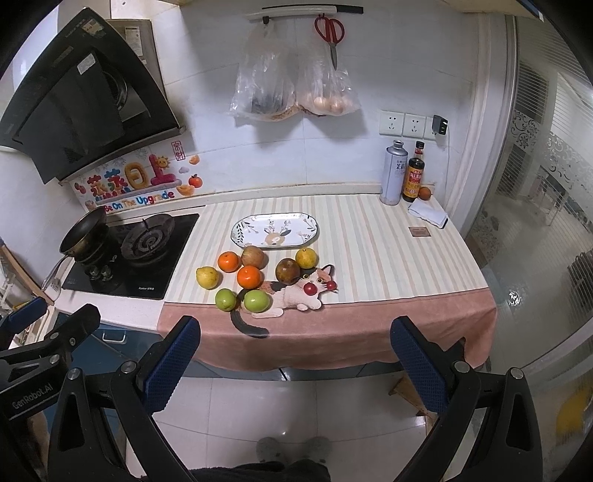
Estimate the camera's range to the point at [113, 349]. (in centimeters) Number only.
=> 88
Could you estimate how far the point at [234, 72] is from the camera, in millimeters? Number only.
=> 524
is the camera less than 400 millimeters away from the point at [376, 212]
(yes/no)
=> No
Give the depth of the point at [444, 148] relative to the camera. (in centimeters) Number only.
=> 68
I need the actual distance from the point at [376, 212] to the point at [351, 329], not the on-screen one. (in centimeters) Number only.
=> 45
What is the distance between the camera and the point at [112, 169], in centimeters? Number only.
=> 74
